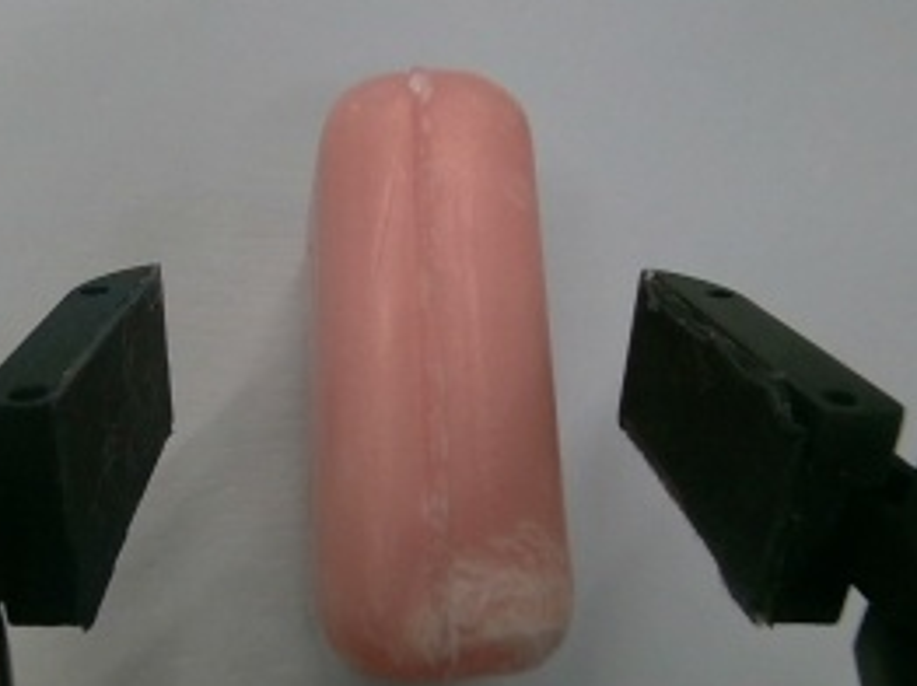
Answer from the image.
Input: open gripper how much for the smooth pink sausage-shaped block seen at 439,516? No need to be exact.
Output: It measures about 3 cm.
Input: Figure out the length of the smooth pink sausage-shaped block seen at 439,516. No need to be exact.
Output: About 7 cm, I think.
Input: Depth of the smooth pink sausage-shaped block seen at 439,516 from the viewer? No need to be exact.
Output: Maybe 8 cm.
